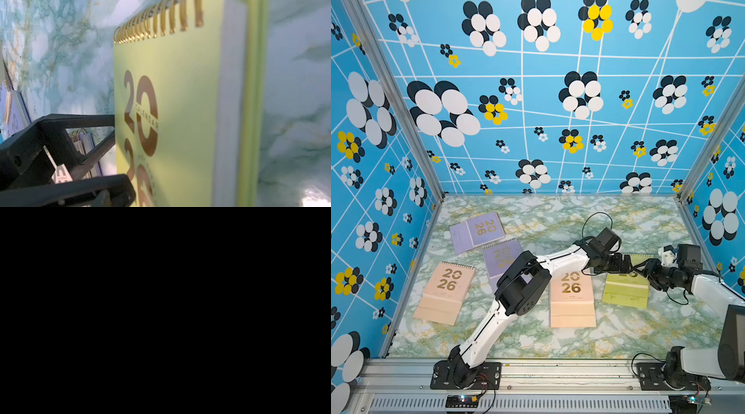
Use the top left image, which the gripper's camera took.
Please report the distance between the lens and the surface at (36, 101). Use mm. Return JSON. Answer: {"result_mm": 334}
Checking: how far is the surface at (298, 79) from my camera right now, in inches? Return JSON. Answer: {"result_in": 4.0}
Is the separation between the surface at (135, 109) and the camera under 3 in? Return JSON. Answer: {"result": false}
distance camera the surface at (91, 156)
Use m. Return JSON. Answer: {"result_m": 0.198}
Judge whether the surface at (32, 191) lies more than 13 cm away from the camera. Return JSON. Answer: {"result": false}
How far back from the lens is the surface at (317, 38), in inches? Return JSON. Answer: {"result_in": 3.7}
